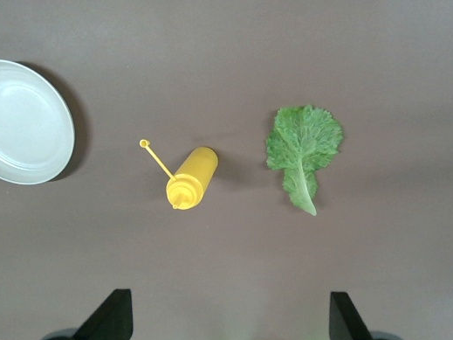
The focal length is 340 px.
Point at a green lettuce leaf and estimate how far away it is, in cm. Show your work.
Position in the image: (303, 142)
Opposite edges: (286, 191), (316, 108)
Apparent size = √((316 - 286)² + (191 - 108)²) = 88 px
Physical size ≈ 13.9 cm
Depth = focal length × physical size / apparent size = 340 × 13.9 / 88 = 53.7 cm
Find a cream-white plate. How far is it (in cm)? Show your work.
Position in the image: (24, 124)
Opposite edges: (24, 66), (24, 183)
Apparent size = 183 - 66 = 117 px
Physical size ≈ 19.3 cm
Depth = focal length × physical size / apparent size = 340 × 19.3 / 117 = 56.1 cm
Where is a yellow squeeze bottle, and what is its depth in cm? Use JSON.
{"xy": [187, 185], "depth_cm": 41.5}
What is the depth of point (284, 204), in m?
0.58
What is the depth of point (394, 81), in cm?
50.5
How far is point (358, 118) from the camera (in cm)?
52.6
